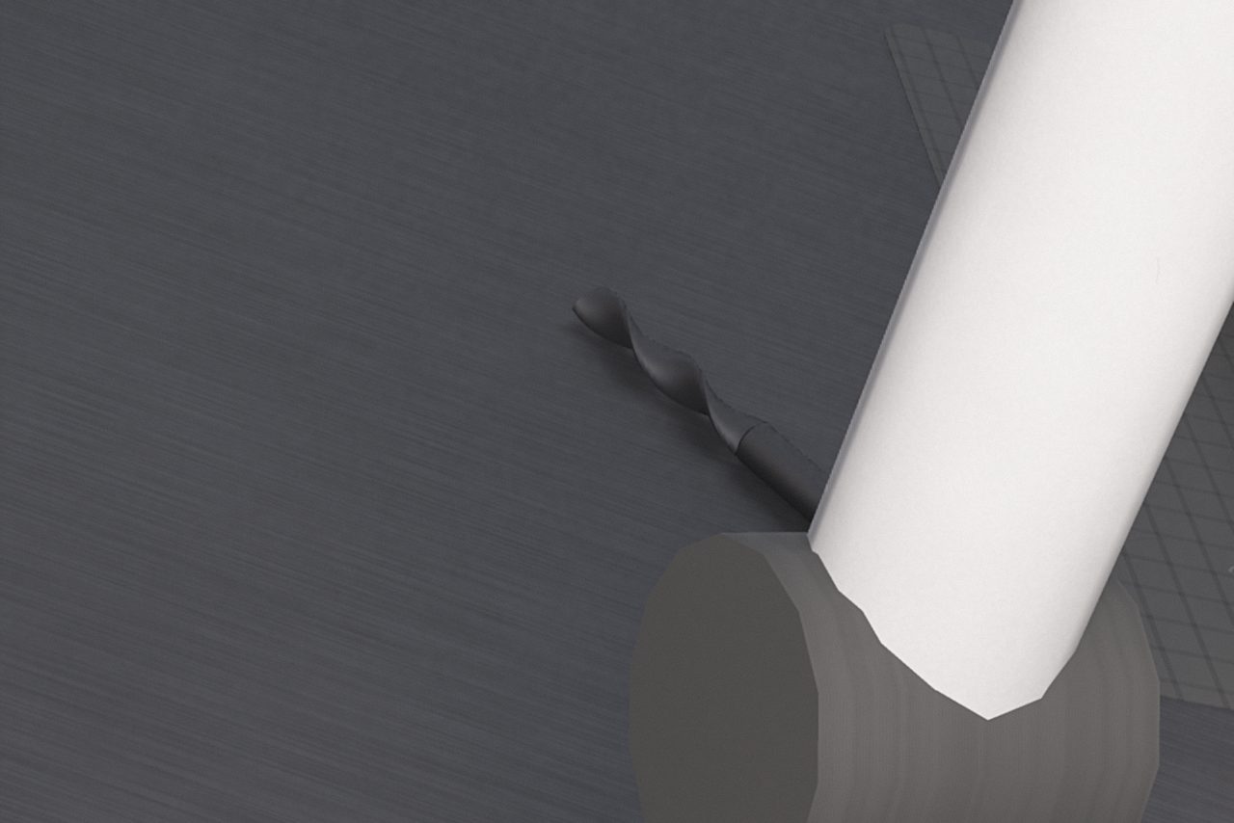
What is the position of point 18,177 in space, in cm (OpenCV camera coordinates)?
(-14.2, -5.6, 69.7)

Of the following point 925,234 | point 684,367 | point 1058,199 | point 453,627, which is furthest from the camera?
point 684,367

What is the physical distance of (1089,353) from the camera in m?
0.37

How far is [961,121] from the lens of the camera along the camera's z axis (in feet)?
2.90

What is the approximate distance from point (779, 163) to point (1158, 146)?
0.47 meters

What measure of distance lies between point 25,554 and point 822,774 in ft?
0.81

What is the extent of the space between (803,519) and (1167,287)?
32.0cm

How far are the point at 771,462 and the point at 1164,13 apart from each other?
34.1 centimetres

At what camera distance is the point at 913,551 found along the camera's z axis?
1.272 ft

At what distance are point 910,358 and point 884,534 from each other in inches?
0.96

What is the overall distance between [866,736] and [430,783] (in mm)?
192

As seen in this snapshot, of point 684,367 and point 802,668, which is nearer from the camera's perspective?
point 802,668

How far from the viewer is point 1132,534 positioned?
721 millimetres

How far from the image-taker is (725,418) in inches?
27.28

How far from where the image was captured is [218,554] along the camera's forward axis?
0.60 m

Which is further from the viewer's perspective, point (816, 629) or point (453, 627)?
point (453, 627)

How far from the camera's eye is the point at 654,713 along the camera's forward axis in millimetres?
425

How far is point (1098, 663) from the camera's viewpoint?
0.41 meters

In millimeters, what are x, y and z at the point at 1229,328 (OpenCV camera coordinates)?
(173, -24, 829)

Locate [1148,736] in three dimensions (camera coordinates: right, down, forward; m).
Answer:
(0.075, 0.046, 0.412)

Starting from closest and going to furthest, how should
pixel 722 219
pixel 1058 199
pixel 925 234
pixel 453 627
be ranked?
pixel 1058 199 < pixel 925 234 < pixel 453 627 < pixel 722 219

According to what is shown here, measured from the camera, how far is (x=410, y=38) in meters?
0.82
